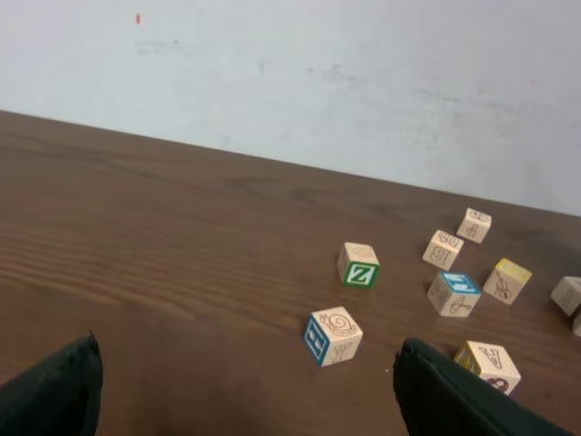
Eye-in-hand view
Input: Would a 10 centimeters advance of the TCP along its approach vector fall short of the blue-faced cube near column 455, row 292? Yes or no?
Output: yes
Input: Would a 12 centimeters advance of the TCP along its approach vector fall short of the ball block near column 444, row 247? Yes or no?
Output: yes
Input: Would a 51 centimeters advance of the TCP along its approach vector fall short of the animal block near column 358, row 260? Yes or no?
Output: no
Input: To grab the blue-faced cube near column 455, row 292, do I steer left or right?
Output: right
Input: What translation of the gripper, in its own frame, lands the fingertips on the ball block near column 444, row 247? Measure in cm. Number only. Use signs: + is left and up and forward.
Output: -21, -14, 29
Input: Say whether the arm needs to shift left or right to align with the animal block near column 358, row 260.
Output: right
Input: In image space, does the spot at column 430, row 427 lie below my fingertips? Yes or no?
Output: yes
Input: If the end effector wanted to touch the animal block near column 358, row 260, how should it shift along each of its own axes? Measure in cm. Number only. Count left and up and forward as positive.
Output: -10, -13, 24
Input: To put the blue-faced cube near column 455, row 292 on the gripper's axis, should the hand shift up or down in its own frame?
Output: down
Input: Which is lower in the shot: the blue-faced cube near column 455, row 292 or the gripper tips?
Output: the gripper tips
